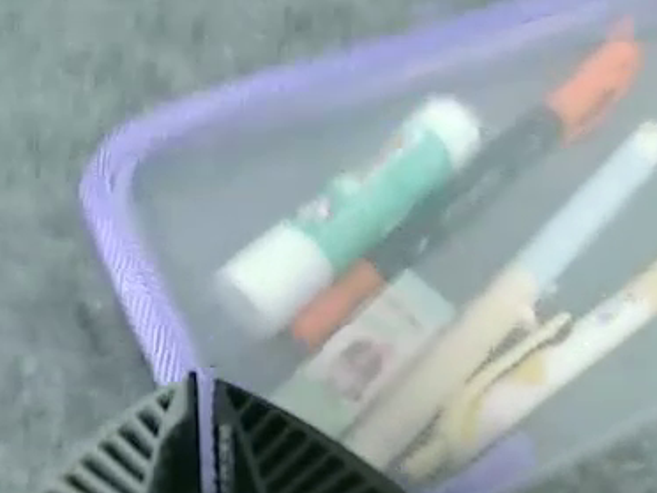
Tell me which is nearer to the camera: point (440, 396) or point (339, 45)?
point (440, 396)

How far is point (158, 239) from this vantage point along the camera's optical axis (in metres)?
0.204

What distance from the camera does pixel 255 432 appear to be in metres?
0.117

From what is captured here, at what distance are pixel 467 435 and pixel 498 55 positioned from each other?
0.410 feet

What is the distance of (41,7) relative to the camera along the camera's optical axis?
235 millimetres

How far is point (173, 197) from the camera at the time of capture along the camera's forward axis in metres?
0.211

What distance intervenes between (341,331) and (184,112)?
78 mm

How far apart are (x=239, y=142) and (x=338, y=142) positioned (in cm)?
2.8

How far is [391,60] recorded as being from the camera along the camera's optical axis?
0.245 m

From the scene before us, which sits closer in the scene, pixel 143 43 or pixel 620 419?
pixel 620 419

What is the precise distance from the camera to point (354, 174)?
0.220 m

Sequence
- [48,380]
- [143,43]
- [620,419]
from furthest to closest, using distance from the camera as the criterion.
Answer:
[143,43], [620,419], [48,380]

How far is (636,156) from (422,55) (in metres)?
0.069

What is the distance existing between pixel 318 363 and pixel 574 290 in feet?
0.243

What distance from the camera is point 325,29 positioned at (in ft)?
0.819

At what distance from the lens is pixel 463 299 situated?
208 mm

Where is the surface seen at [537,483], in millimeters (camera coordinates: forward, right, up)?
(190, 49, -55)

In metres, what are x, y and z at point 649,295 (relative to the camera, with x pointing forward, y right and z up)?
(0.221, 0.085, -0.013)

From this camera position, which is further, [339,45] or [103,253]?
[339,45]

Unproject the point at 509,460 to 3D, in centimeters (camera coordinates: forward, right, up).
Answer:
(18.9, 4.2, -5.0)

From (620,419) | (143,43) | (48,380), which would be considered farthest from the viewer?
(143,43)

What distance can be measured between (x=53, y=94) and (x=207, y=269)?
0.070 m

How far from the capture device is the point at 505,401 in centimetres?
19.5
